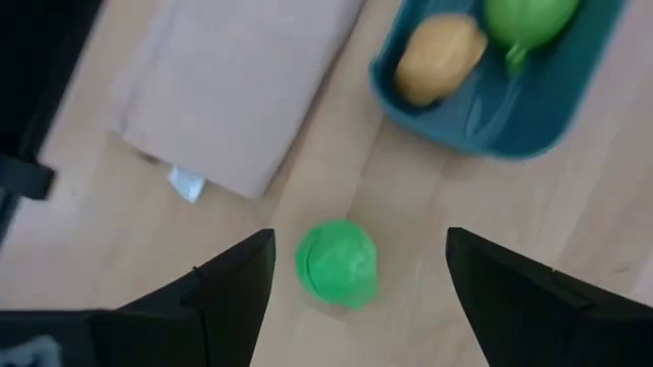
- Is pulling the shallow teal plastic tupperware to the right in the photo a way to move it away from the green ball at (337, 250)? Return JSON.
- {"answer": "yes"}
- If you guide a person sharing the camera's view toward the shallow teal plastic tupperware by clock directions, with 12 straight ahead, is it closer to 3 o'clock or 9 o'clock? Return JSON.
- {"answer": "3 o'clock"}
